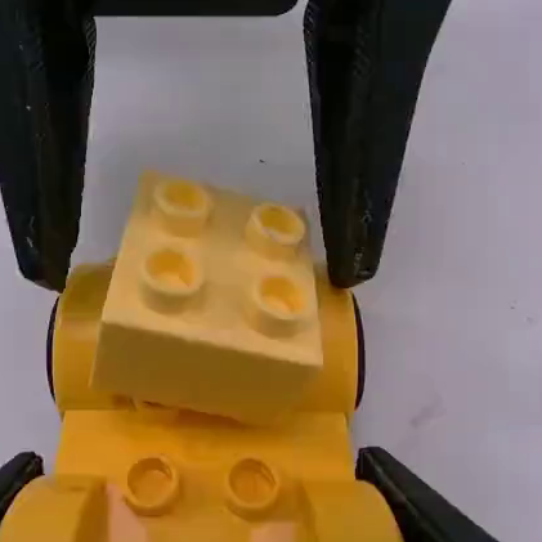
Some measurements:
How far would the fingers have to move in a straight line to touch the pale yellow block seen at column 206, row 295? 3.8 cm away.
